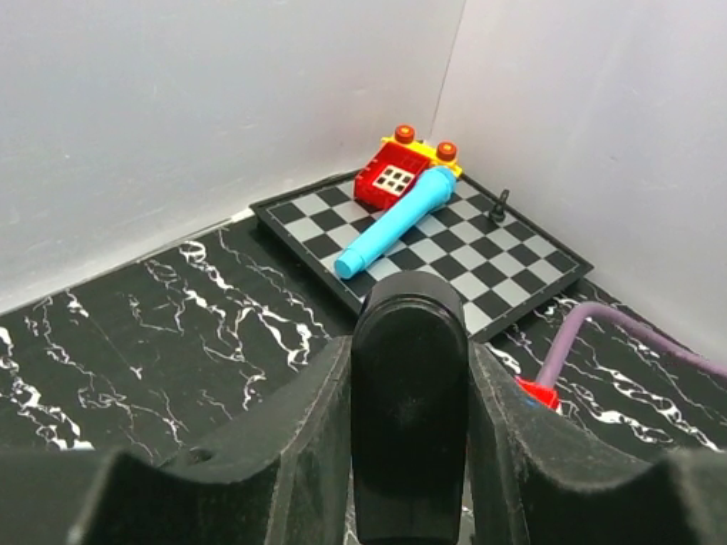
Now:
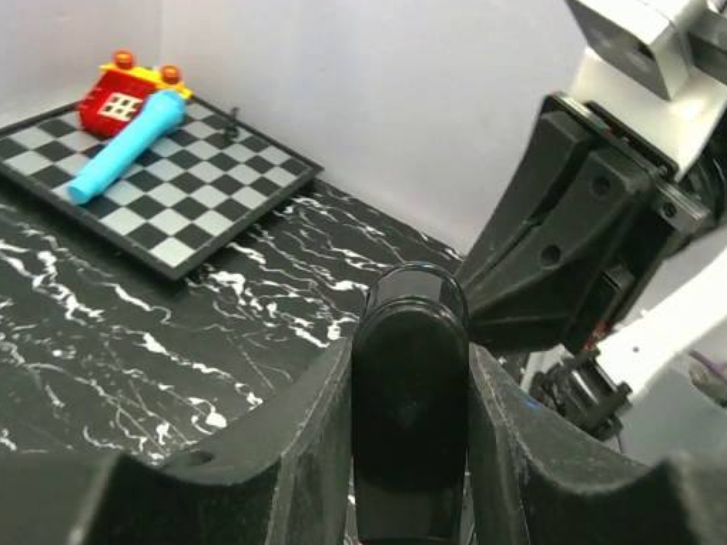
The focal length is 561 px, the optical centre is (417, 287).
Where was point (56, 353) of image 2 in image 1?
hidden
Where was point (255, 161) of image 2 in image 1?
[520, 251]
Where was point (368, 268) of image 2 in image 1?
[640, 399]
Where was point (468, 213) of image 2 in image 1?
out of view
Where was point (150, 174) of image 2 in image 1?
[413, 254]
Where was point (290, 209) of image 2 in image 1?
[551, 309]
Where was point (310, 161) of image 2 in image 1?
[577, 257]
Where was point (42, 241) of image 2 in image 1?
[302, 313]
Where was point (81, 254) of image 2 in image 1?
[336, 333]
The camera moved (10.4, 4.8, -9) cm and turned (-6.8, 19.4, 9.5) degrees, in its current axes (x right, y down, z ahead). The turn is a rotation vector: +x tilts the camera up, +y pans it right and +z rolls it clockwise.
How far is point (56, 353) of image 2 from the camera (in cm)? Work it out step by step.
Same point in image 1: hidden, so can't triangulate
Estimated depth ≈ 53.6 cm
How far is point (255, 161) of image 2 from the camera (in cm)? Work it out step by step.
Same point in image 1: (520, 251)
Lens distortion: small
Without the rotation = (520, 251) rotated by (6.8, -19.4, -9.5) degrees = (316, 182)
Parallax in x = 316 - 255 = 61 px
Pixels from centre = 316 - 417 = -101 px
Depth = (focal length · move right - pixels from centre · move ahead) / parallax = (561 · 10.4 - (-101) · (-9)) / 61 = (5834.4 - 909) / 61 = 4925.4 / 61 = 80.7 cm
